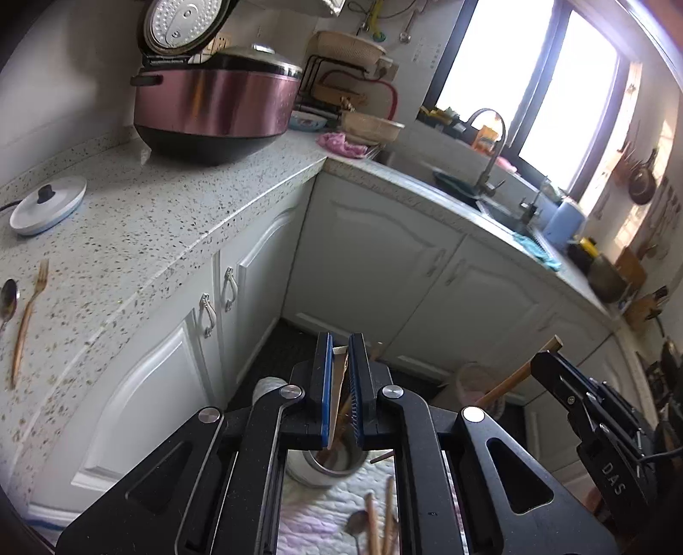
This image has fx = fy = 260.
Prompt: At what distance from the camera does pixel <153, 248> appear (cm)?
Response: 23 cm

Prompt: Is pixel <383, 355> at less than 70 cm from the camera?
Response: no

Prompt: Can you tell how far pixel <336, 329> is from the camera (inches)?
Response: 42 in

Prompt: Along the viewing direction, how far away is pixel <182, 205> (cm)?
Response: 30 cm

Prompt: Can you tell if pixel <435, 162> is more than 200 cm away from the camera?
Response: no

